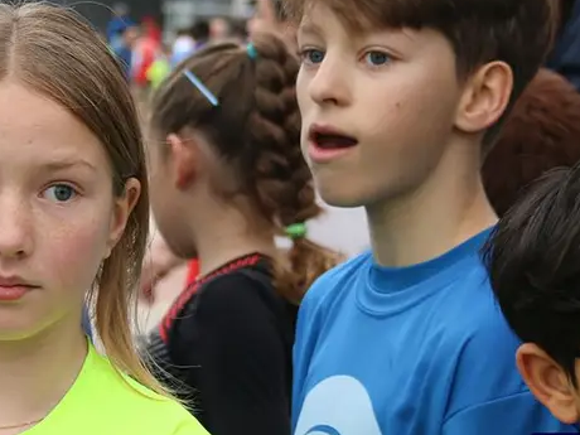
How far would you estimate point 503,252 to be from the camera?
1.88 m

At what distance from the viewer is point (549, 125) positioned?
305 cm

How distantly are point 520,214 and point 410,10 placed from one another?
0.46 metres

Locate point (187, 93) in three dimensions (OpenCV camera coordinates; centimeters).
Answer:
(-22, -26, 347)

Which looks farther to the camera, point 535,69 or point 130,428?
point 535,69

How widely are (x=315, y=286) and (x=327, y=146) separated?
0.34 metres

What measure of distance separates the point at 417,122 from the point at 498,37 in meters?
0.20

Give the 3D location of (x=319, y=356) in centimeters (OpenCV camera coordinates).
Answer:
(4, 20, 235)

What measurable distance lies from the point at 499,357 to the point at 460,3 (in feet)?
1.67

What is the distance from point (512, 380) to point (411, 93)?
0.42 metres

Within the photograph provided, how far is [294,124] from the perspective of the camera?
11.3 feet

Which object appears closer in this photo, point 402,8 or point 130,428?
point 130,428

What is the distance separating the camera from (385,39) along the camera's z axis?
2.25 metres

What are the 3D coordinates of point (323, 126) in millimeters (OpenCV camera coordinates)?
(45, -124, 2242)

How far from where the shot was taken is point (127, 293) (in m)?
2.02

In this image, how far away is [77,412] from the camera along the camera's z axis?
1819mm

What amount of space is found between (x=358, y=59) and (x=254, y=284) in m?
1.05

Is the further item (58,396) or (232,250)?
(232,250)

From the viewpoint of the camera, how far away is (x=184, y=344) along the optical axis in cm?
313

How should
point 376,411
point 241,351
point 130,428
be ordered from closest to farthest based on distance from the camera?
point 130,428 < point 376,411 < point 241,351

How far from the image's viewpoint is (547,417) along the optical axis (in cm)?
207

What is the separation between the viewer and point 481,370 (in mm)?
2092

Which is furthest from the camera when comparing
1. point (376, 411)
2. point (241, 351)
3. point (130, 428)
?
point (241, 351)
